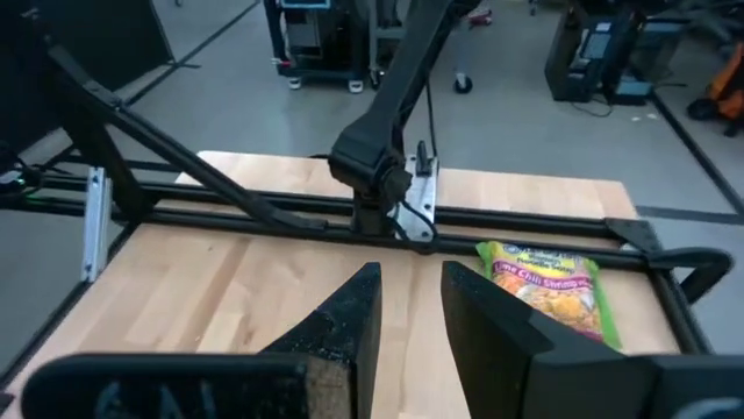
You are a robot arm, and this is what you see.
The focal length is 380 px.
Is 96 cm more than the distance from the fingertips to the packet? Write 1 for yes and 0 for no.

1

